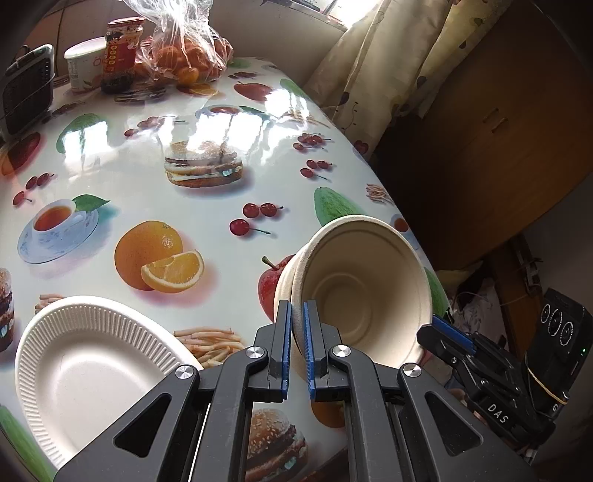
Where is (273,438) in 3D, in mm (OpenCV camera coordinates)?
(-17, 155, 138)

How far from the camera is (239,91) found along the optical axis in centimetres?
34.7

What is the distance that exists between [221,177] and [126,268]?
140 millimetres

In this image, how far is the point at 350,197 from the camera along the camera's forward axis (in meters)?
0.32

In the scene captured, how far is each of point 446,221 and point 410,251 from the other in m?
0.83

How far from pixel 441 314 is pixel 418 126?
850 mm

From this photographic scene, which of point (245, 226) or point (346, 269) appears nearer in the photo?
point (346, 269)

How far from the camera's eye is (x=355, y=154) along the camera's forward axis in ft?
1.25

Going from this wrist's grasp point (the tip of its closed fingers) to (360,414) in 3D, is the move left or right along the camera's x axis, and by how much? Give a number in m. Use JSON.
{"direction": "right", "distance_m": 0.019}

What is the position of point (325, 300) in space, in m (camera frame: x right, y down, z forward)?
(0.025, 0.042, 0.181)

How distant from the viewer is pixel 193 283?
17.3 centimetres

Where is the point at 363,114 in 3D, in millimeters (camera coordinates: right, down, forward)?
(180, -355, 506)

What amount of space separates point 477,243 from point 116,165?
1079mm

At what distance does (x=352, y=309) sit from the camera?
0.19 meters

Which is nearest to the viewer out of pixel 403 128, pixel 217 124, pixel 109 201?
pixel 109 201

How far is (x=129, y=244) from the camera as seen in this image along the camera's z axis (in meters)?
0.16

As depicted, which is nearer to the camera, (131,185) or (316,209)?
(131,185)

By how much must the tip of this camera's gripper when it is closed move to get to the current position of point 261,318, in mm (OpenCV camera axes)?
(-28, 25, 56)

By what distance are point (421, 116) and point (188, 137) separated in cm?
95.8

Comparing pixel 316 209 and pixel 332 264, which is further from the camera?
pixel 316 209

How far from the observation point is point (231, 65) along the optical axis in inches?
15.56

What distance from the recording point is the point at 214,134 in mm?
262

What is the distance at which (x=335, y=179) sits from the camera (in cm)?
32.3

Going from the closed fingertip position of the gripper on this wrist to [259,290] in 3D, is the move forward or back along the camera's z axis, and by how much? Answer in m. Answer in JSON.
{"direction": "forward", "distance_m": 0.067}

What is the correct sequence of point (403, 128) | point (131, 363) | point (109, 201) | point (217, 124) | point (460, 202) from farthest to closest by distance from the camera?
point (403, 128), point (460, 202), point (217, 124), point (109, 201), point (131, 363)

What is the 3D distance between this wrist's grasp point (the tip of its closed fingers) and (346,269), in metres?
0.07

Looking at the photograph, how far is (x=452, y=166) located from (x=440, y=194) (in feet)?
0.44
